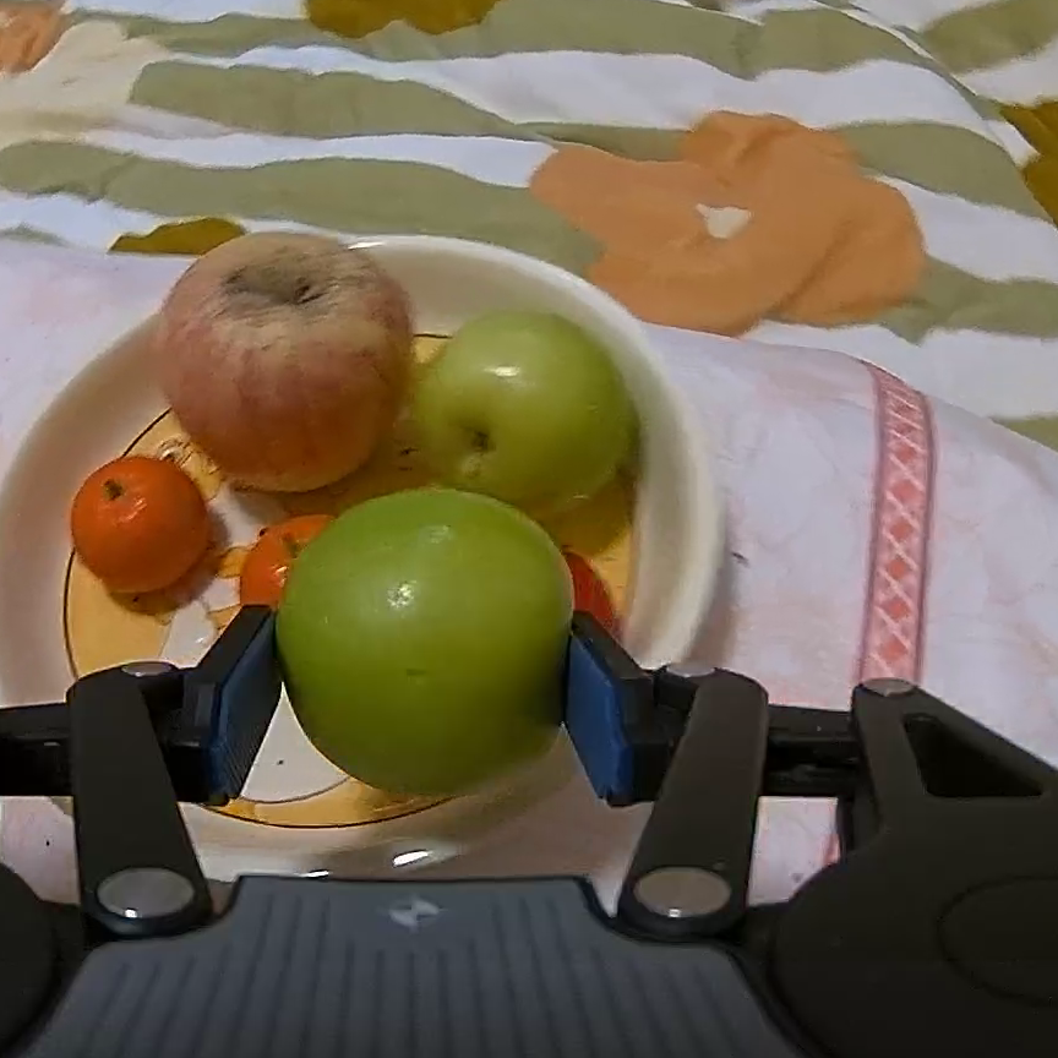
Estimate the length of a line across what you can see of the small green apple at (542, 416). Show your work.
Real size ≈ 6.0 cm
Opposite edges: (415, 372), (638, 450)
Size in pixels = √((638 − 415)² + (450 − 372)²) = 236 px
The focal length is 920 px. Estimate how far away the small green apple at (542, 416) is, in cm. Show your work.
Depth = focal length × real size / size in pixels = 920 × 6.0 / 236 = 23.4 cm
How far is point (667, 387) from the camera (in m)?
0.232
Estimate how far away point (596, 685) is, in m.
0.112
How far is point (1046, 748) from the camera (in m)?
0.165
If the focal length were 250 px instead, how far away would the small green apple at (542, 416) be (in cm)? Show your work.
Depth = focal length × real size / size in pixels = 250 × 6.0 / 236 = 6.4 cm
